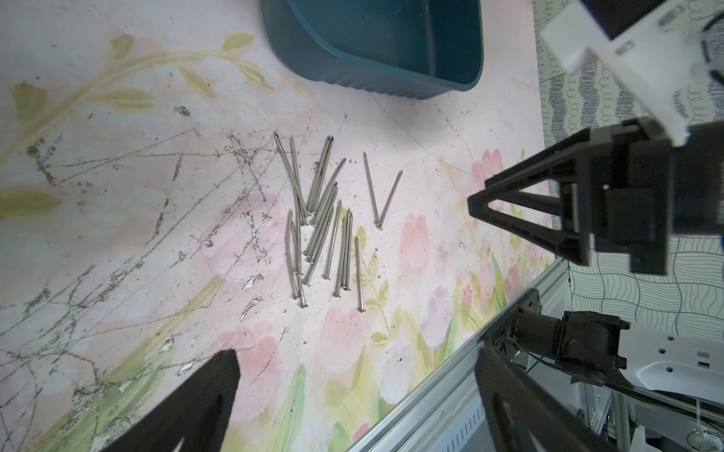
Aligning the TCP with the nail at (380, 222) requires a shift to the right.
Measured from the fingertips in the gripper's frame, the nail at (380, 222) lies 27 mm to the right, 43 mm down and 193 mm forward.
